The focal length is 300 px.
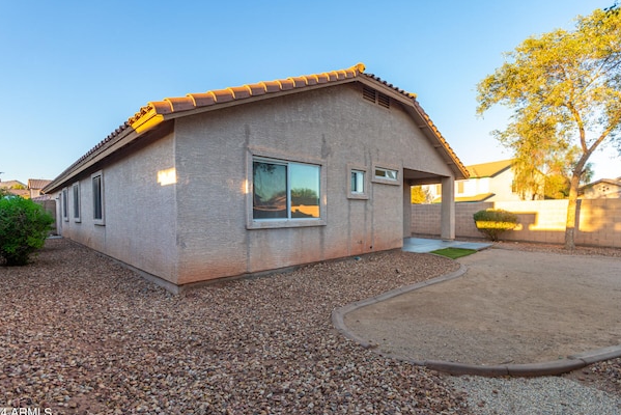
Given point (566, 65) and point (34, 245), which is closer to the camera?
point (34, 245)

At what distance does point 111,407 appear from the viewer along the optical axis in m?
2.38

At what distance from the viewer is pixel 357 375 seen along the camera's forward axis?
296cm

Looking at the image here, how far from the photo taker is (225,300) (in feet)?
17.5

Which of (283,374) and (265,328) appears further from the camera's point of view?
(265,328)

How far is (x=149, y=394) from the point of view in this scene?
2.58m

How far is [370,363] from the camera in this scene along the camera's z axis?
126 inches

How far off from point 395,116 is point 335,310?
7887mm

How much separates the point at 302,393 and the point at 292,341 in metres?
1.11

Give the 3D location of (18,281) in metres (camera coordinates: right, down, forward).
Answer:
(-6.05, 1.53, 6.26)

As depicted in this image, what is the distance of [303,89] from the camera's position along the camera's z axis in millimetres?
7229

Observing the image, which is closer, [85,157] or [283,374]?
[283,374]

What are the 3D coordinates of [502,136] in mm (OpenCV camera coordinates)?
(8508, -3152, 13556)

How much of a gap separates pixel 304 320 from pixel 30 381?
3.02 meters

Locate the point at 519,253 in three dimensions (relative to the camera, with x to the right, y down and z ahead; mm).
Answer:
(7984, 1759, 11598)

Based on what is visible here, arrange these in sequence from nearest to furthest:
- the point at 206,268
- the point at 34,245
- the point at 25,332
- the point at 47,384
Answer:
1. the point at 47,384
2. the point at 25,332
3. the point at 206,268
4. the point at 34,245

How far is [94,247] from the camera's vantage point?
35.1ft

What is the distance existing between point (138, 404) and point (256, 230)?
4314mm

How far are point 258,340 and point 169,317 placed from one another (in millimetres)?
1630

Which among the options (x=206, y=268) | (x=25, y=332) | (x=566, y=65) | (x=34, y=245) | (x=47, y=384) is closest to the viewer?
(x=47, y=384)

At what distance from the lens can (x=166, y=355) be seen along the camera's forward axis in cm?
334

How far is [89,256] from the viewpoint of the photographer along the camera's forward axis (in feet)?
31.7

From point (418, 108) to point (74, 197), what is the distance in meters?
14.8
